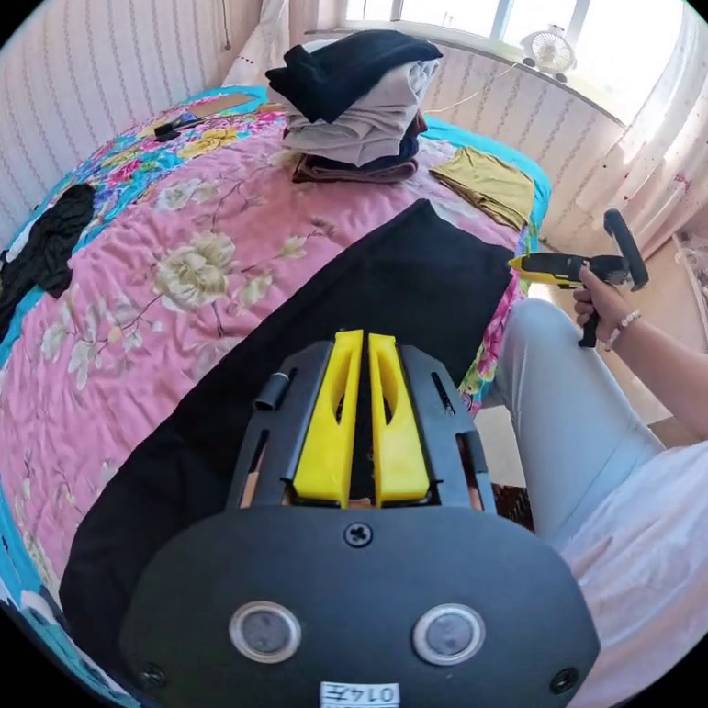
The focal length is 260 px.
**Question:** Which sits in front relative to the camera, pixel (558, 322) or pixel (304, 439)?
**Answer:** pixel (304, 439)

**Question:** Need depth of pixel (370, 246) from the camera.
**Answer:** 39.4 cm

**Question:** Who is nearer to the camera, pixel (429, 487) or pixel (270, 274)?
**Answer:** pixel (429, 487)

